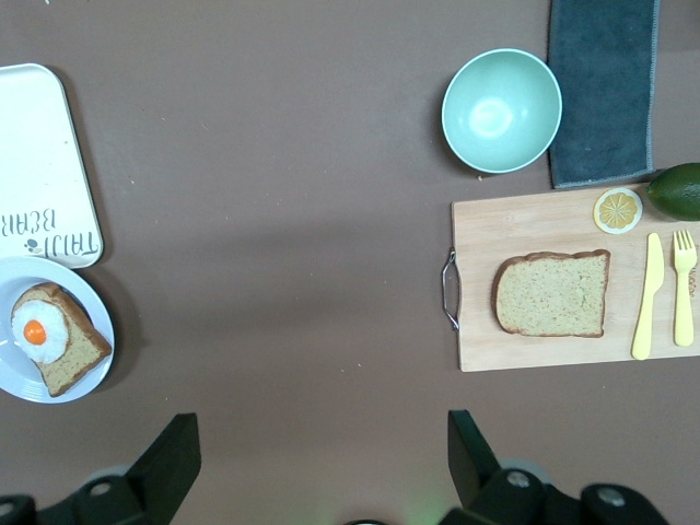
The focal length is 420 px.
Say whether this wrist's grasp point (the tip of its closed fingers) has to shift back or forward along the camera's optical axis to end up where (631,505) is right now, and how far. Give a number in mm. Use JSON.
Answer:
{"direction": "back", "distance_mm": 72}

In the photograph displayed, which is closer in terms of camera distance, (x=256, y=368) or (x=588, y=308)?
(x=588, y=308)

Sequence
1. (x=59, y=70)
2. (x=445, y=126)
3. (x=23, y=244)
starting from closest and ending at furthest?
1. (x=445, y=126)
2. (x=59, y=70)
3. (x=23, y=244)

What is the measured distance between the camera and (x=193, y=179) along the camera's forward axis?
55.7 centimetres

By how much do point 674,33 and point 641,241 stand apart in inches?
9.69

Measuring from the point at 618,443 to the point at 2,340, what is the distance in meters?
0.901

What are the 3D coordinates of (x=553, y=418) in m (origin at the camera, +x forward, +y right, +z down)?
(0.609, 0.292, 0.223)

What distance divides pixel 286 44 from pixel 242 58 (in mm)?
57

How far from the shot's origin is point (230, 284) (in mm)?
588

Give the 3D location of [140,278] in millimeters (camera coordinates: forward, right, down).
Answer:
(592, -298, 20)

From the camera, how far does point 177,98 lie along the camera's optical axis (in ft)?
1.755

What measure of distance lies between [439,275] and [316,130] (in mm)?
248

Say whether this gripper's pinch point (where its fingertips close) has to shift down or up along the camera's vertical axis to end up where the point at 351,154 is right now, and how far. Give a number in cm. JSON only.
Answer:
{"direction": "up", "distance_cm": 20.0}

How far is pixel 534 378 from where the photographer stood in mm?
597

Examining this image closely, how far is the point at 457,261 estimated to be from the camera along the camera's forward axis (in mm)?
561

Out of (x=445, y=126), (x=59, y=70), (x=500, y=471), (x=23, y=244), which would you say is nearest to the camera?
(x=500, y=471)

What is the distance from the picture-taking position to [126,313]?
0.605m

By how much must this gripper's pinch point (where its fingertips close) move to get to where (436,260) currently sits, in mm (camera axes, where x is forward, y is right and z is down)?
(403, 124, -64)

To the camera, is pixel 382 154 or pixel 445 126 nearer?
pixel 445 126

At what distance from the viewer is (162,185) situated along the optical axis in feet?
1.841

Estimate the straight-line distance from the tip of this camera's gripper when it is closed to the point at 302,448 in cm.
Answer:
53.0

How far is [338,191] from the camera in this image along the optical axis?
1.811ft

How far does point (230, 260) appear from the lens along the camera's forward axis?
58.0cm

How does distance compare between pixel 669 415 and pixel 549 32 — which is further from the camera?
pixel 669 415

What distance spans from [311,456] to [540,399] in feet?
1.148

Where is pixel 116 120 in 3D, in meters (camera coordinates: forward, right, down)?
(0.545, -0.307, -0.186)

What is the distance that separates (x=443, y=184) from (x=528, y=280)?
0.553ft
